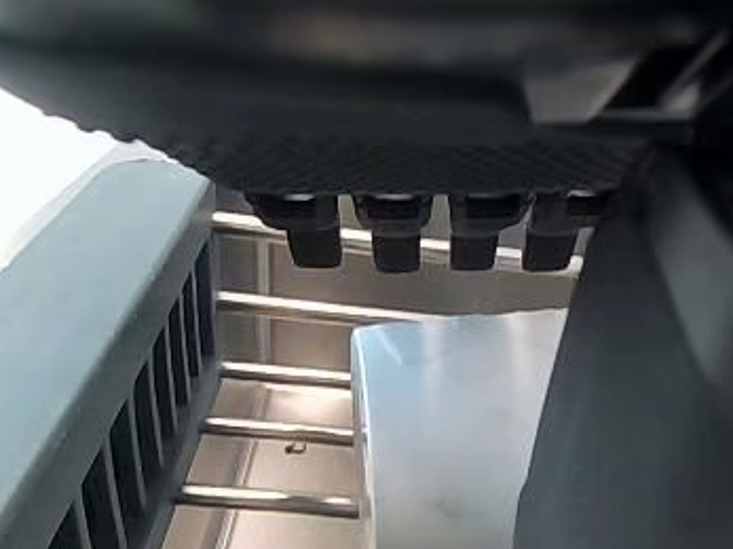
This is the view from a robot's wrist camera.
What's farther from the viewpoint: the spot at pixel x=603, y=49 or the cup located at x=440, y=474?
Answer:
cup located at x=440, y=474
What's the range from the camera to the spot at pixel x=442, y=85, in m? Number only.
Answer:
0.052
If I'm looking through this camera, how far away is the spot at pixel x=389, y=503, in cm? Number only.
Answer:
11.6
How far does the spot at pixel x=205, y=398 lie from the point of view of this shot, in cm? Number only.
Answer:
20.5
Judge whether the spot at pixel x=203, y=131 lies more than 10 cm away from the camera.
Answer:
No
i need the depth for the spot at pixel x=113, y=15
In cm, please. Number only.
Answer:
5.0
